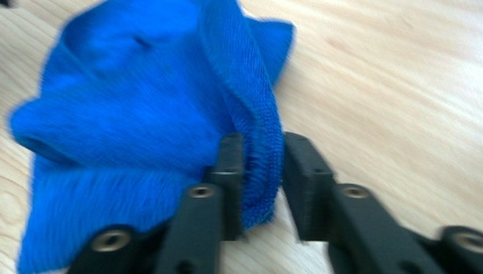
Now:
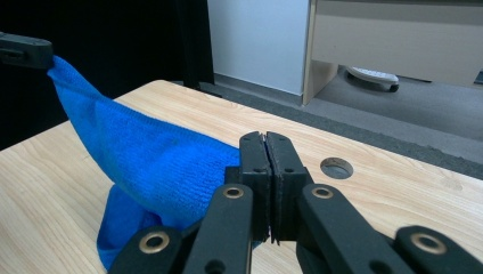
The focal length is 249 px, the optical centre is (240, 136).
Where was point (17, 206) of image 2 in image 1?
out of view
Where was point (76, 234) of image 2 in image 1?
[25, 42]
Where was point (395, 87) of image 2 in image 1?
out of view
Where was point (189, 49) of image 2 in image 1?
out of view
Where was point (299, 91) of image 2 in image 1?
out of view
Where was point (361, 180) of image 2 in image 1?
out of view
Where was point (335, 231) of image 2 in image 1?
on the gripper
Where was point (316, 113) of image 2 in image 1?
out of view
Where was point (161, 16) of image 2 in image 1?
out of view
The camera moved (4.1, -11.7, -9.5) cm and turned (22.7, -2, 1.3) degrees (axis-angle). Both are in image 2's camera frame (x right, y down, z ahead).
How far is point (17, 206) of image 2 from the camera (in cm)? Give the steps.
Match in image 1: out of view, so can't triangulate
Estimated depth ≈ 37.0 cm
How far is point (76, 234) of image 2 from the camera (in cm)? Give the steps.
Match in image 1: (25, 42)
Lens distortion: small
With the camera's turn undone = (25, 42) rotated by (-22.7, 2, -1.3) degrees = (51, 150)
Shift in y = 150 - 234 = -84 px
Pixels from centre = 150 - 136 = 14 px
Depth = (focal length * move down - pixels from centre * move ahead) / shift = (249 * (-11.7) - 14 * (-9.5)) / (-84) = (-2913.3 - (-133)) / (-84) = -2780.3 / (-84) = 33.1 cm
